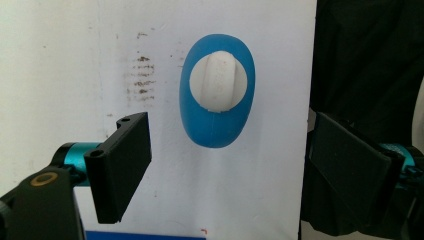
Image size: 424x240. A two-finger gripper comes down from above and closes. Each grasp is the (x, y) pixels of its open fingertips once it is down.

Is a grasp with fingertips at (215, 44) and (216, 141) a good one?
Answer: No

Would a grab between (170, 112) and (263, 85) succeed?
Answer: Yes

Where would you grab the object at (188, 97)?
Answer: [[168, 88], [263, 100]]

